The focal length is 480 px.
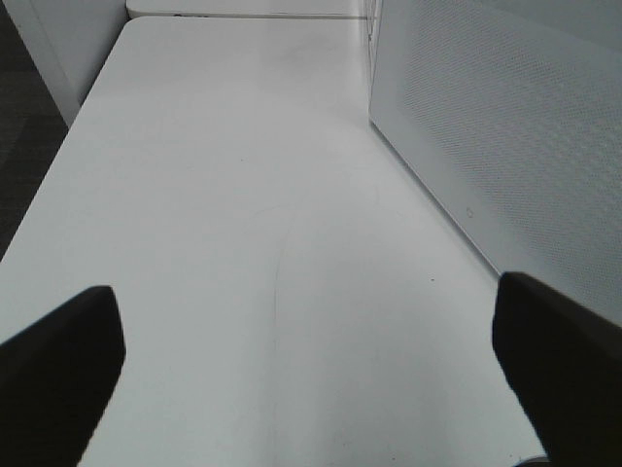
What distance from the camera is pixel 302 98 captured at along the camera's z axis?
0.592 meters

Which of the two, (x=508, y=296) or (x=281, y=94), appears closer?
(x=508, y=296)

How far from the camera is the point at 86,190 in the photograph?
498mm

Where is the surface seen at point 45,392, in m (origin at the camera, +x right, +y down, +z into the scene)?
(-0.049, 0.033, 0.090)

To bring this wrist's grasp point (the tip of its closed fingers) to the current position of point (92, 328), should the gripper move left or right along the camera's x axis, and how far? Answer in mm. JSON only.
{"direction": "left", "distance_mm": 48}

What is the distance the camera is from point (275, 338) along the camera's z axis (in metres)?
0.393

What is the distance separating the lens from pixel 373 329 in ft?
1.303

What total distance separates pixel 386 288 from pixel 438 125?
151 millimetres

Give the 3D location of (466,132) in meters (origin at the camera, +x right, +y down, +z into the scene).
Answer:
(0.128, -0.064, 0.391)

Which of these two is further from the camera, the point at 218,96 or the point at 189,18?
the point at 189,18

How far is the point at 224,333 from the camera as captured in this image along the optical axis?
15.57 inches

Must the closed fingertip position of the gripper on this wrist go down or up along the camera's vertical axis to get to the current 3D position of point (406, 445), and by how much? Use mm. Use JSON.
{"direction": "down", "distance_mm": 132}

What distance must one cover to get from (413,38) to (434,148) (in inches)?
3.87

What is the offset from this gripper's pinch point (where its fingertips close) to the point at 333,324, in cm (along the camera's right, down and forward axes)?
(2.1, 6.2, 27.9)

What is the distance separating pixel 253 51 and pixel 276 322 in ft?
1.343

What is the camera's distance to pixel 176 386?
1.208 ft

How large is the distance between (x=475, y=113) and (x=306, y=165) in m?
0.197

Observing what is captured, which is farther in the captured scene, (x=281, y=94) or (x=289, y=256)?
(x=281, y=94)

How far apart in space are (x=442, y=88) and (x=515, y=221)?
124mm

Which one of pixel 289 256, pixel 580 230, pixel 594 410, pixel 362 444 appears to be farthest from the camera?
pixel 289 256

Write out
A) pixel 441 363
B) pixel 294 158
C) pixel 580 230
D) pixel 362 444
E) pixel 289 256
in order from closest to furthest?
pixel 580 230, pixel 362 444, pixel 441 363, pixel 289 256, pixel 294 158

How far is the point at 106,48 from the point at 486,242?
21.86 inches

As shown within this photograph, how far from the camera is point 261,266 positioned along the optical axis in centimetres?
43.7

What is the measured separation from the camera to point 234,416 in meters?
0.354

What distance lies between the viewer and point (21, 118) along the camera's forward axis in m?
1.694

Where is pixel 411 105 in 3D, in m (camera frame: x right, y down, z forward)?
(0.097, -0.101, 0.455)

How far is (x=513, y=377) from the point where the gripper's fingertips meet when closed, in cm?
4.9
